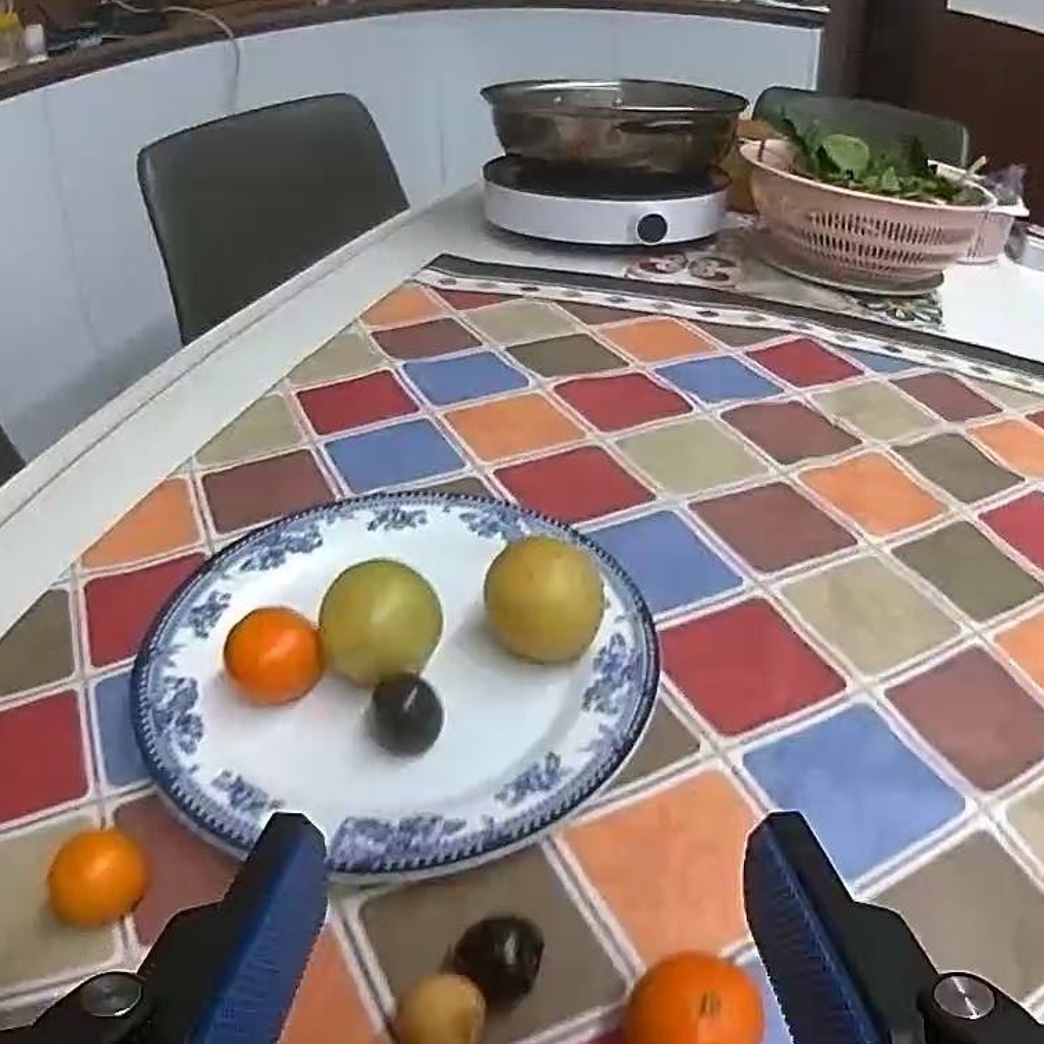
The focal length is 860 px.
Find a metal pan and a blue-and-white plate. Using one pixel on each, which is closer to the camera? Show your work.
Metal pan: at (618, 125), depth ≈ 65.2 cm
Blue-and-white plate: at (534, 736), depth ≈ 32.1 cm
Comparison: 32.1 < 65.2
Closer to the camera: blue-and-white plate
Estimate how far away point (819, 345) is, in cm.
60.5
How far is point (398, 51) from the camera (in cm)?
153.5
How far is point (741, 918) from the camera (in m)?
0.265
